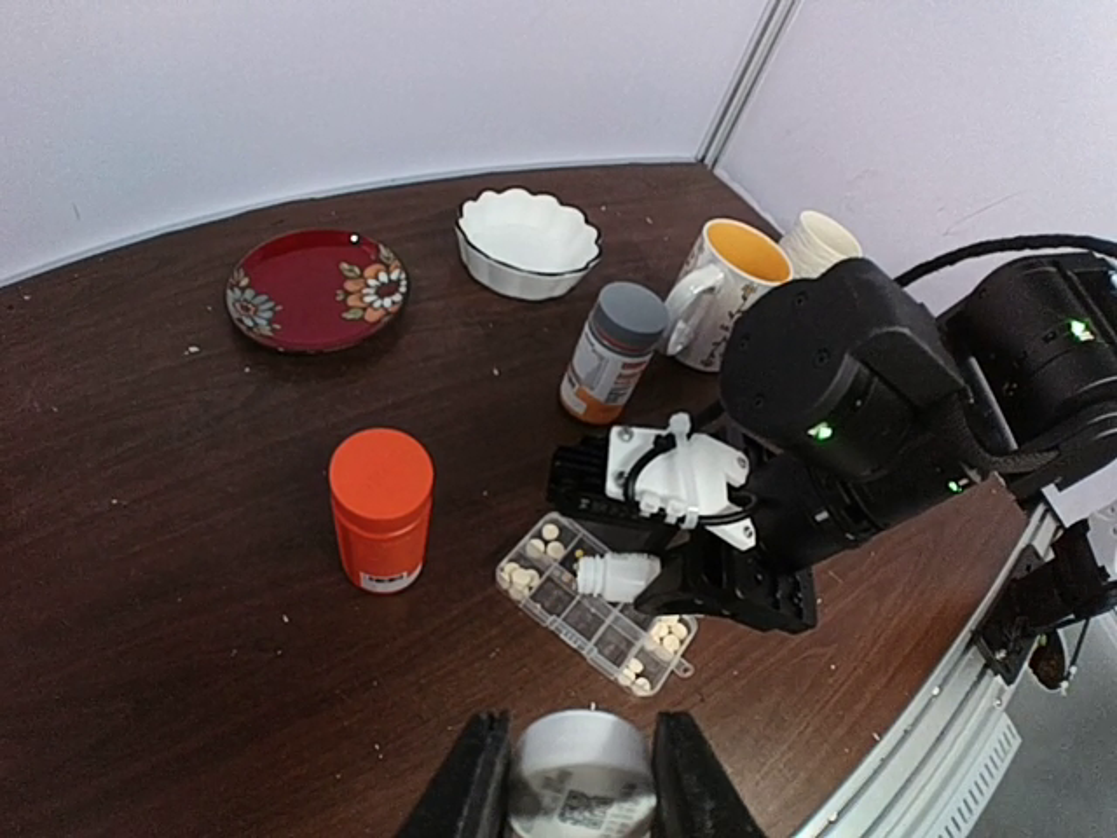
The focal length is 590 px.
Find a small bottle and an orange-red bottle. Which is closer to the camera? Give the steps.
Small bottle: at (625, 323), depth ≈ 38.5 cm
Orange-red bottle: at (381, 472), depth ≈ 27.4 cm
Compare the depths: 27.4 < 38.5
Answer: orange-red bottle
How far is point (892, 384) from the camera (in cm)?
17.2
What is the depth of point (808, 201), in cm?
78.2
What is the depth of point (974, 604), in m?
0.474
